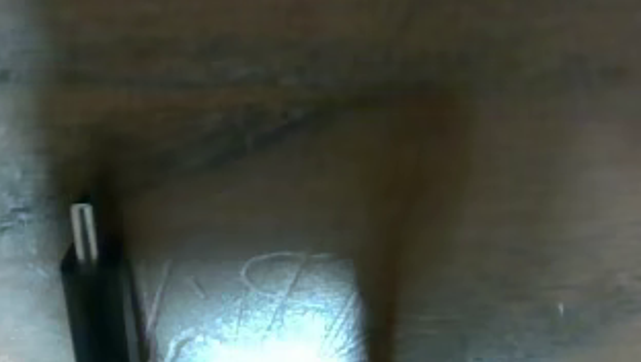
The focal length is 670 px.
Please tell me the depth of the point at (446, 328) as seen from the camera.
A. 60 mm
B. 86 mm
B
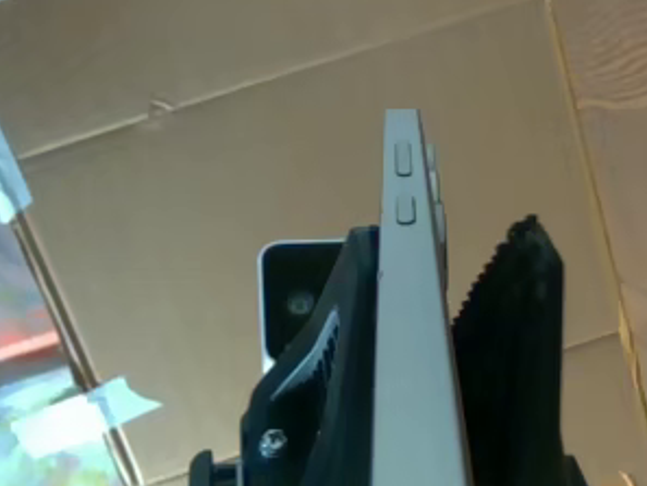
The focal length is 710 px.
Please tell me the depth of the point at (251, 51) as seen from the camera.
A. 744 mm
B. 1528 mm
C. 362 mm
A
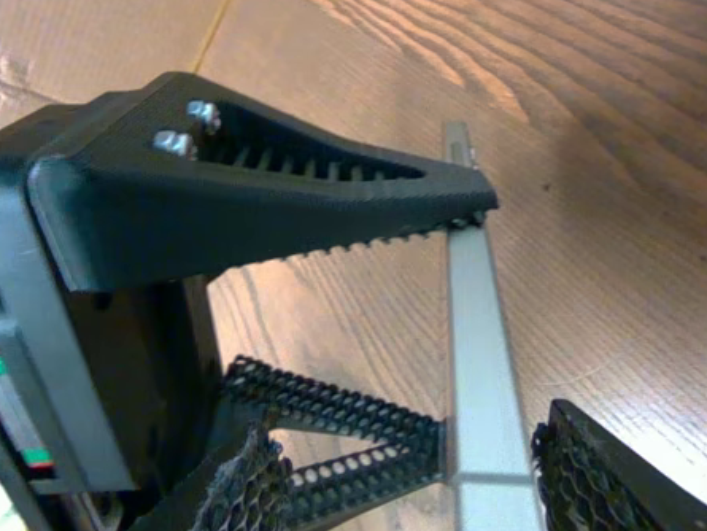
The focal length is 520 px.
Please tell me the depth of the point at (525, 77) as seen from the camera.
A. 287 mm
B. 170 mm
A
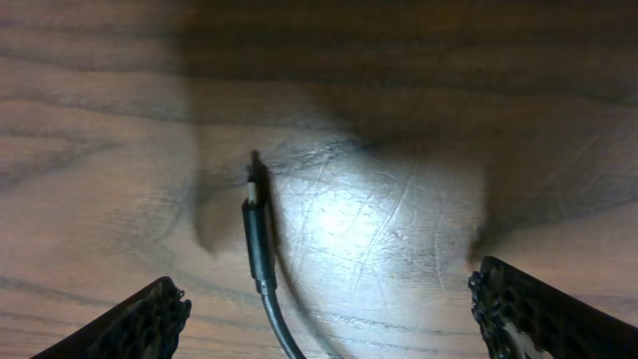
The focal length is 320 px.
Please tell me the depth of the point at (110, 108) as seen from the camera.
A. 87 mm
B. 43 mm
A
